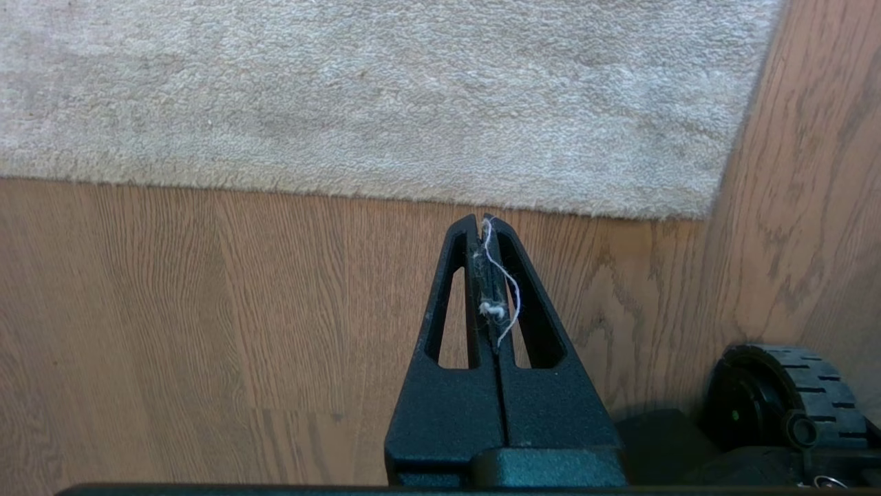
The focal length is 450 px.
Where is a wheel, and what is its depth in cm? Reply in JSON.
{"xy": [781, 404], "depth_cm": 41.8}
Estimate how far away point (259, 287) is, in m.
0.482
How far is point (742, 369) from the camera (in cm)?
46.1
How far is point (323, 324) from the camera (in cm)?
49.8
